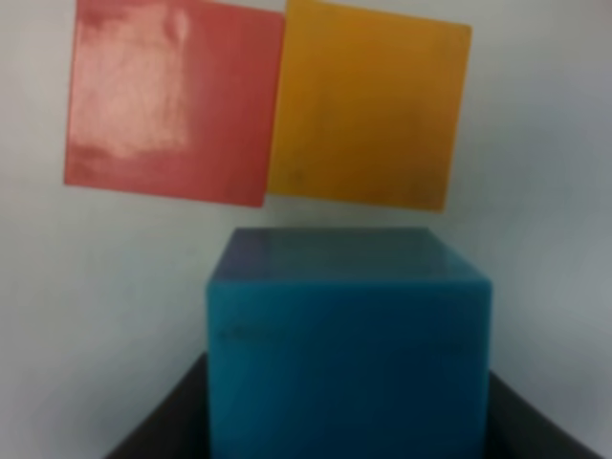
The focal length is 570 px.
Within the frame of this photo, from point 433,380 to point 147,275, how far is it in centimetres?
9.8

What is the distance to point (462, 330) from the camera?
87 millimetres

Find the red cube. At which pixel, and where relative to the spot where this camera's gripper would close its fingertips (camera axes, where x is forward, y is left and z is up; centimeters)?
[173, 101], offset (0.0, 3.2, 5.8)

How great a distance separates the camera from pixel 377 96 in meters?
0.125

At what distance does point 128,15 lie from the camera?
11.7cm

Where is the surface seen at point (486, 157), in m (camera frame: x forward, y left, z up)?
(0.171, -0.054, 0.023)

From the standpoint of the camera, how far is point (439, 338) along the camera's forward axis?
87 mm

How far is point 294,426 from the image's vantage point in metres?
0.089

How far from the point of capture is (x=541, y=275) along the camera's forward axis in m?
0.178

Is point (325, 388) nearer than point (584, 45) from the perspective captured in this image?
Yes

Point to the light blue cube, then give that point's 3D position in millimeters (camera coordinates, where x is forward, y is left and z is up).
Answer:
[349, 343], at (87, -7, -17)

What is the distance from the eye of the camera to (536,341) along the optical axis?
0.592 feet

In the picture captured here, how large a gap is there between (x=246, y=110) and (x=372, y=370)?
6.2 centimetres

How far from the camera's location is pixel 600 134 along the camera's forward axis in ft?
0.577

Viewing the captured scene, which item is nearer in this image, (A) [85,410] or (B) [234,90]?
(A) [85,410]

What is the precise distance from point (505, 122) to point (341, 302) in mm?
109

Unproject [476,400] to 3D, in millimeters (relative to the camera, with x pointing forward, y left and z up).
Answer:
(90, -27, -26)

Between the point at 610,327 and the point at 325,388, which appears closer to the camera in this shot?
the point at 325,388

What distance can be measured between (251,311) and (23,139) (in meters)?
0.101
